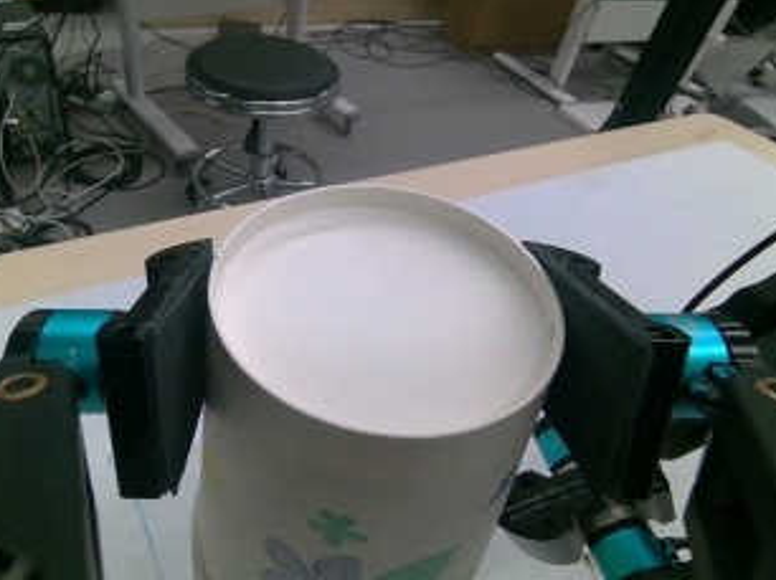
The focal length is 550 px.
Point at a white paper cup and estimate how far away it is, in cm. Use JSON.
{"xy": [386, 345], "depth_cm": 8.3}
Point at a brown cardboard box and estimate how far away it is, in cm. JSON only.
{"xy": [508, 8], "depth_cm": 240.4}
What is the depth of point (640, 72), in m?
1.30
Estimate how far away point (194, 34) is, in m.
2.35
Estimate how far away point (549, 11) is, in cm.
247.3
